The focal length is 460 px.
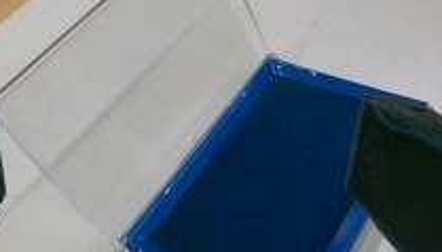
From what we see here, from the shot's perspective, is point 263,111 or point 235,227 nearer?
point 235,227

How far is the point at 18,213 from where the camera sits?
0.755 ft

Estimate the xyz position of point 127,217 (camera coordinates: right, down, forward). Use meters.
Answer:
(-0.044, 0.043, 0.211)

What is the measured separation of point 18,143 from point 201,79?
0.357ft

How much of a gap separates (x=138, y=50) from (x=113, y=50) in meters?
0.015

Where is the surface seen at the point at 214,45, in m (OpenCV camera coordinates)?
(-0.004, -0.042, 0.246)

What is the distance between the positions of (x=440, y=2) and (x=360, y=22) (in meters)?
0.048

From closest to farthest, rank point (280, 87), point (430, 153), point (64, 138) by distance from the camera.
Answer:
point (430, 153)
point (64, 138)
point (280, 87)

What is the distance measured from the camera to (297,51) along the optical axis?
0.289m

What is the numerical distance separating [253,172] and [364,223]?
5.2 cm

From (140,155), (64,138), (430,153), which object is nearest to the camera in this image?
(430,153)

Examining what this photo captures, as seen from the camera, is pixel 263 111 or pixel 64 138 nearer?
pixel 64 138

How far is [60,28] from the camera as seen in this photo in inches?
13.20

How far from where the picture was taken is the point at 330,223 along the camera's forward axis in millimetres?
196

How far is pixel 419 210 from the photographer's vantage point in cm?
8.9

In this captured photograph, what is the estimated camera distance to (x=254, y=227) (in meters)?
0.197

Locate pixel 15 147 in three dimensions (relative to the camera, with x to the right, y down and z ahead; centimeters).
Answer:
(-12.3, 1.2, 26.2)

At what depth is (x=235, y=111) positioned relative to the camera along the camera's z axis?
23.9cm

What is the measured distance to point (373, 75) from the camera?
0.269 meters

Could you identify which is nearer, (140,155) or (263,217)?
(263,217)

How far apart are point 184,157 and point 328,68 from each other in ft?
0.350

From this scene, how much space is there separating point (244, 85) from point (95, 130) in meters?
0.088

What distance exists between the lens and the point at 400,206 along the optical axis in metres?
0.094
